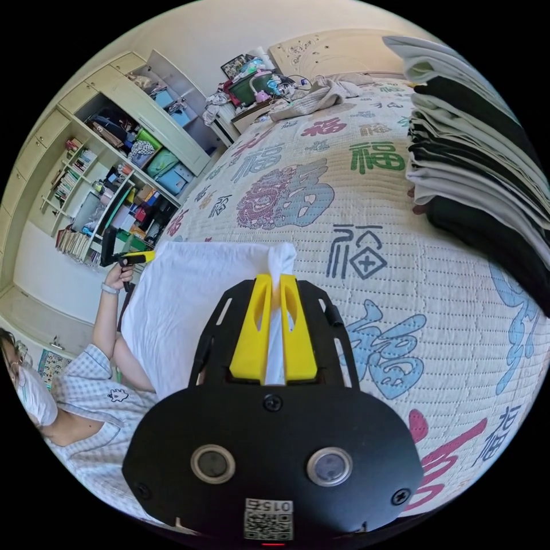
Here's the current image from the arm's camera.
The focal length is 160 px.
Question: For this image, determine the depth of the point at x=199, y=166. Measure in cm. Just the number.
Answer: 153.4

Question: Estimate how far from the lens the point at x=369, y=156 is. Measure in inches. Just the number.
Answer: 6.7

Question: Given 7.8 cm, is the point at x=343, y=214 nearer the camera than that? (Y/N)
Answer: N

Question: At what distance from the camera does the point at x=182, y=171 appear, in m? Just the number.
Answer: 1.463

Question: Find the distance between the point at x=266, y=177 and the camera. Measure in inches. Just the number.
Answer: 10.4

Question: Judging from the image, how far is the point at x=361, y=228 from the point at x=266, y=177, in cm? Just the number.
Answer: 21.0

